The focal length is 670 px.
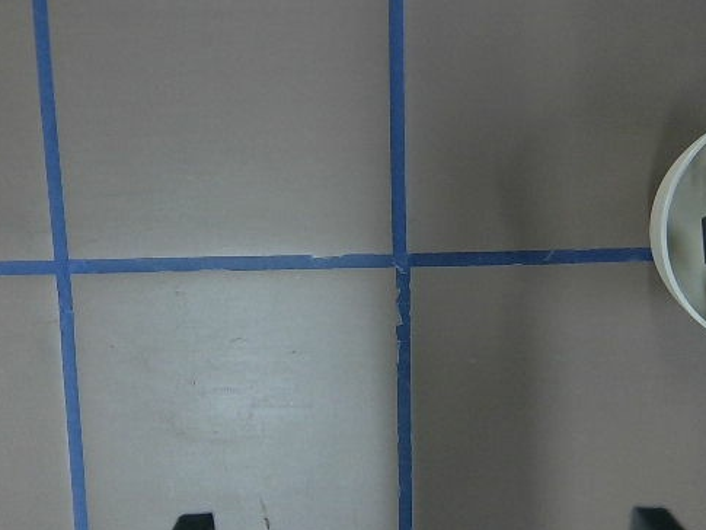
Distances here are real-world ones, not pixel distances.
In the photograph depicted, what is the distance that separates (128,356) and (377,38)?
28.0 cm

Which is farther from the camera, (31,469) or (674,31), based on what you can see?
(31,469)

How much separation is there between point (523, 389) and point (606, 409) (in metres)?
0.062

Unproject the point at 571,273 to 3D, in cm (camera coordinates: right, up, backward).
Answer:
(15.3, -0.6, -47.1)

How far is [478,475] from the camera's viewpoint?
487 millimetres

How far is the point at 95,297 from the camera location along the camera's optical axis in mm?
478

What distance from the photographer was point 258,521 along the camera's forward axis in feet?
1.619

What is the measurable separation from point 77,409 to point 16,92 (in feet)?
0.735

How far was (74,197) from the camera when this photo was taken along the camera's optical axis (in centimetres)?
47.1

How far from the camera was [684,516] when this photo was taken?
1.601ft

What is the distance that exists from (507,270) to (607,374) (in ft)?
0.347

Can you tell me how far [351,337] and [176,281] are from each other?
129mm

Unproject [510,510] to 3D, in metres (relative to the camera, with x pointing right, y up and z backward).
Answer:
(0.115, -0.180, -0.489)

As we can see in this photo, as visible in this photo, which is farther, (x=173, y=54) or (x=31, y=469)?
(x=31, y=469)

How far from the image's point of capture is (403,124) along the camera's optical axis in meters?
0.462

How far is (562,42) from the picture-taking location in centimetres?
45.5

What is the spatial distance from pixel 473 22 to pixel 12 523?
0.486 metres

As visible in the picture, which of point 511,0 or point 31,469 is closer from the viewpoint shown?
point 511,0

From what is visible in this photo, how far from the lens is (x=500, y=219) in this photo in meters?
0.467

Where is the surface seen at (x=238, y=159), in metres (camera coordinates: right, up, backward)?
(-0.079, 0.072, -0.466)

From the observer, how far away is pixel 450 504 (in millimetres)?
490
